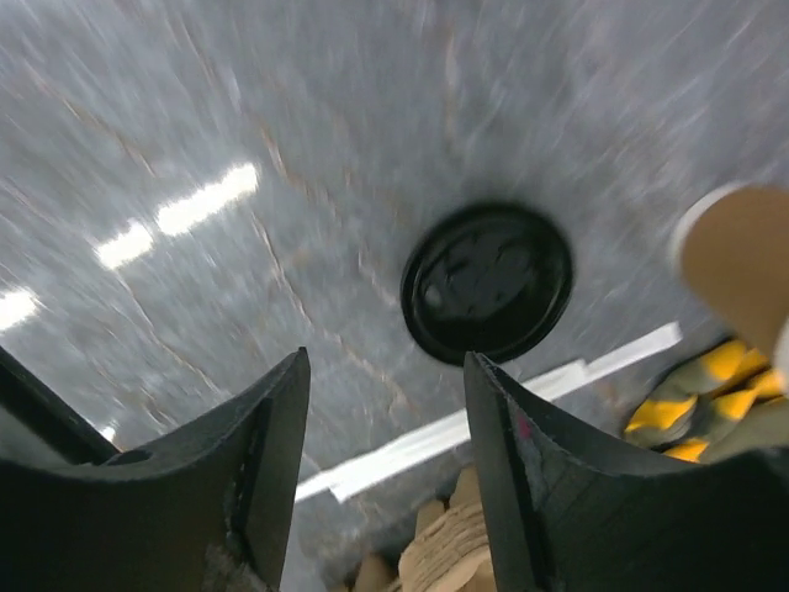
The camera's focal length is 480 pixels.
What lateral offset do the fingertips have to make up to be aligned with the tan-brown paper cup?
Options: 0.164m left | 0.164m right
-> 0.164m right
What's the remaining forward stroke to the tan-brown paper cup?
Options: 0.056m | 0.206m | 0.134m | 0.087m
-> 0.087m
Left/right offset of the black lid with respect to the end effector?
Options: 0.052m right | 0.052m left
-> 0.052m right
